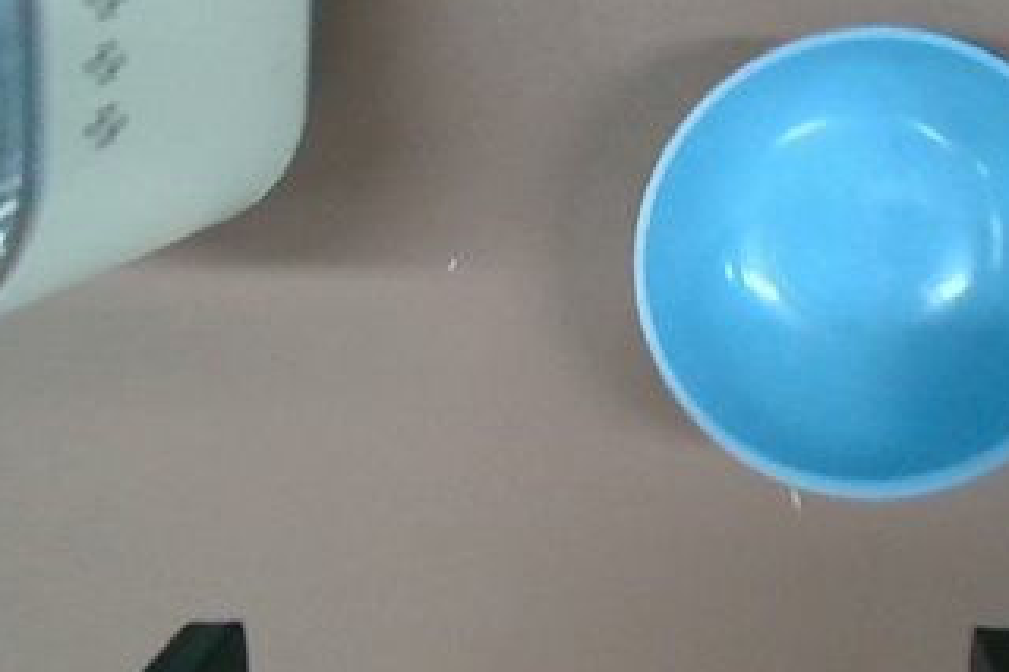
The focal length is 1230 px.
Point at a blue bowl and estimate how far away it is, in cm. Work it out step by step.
Position in the image: (874, 247)
Edges: (876, 29), (876, 496)
Apparent size = 496 − 29 = 467 px
Physical size ≈ 13.2 cm
Distance = focal length × physical size / apparent size = 1230 × 13.2 / 467 = 34.8 cm
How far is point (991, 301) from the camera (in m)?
0.370
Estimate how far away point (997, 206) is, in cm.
36.4
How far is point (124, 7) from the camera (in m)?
0.255
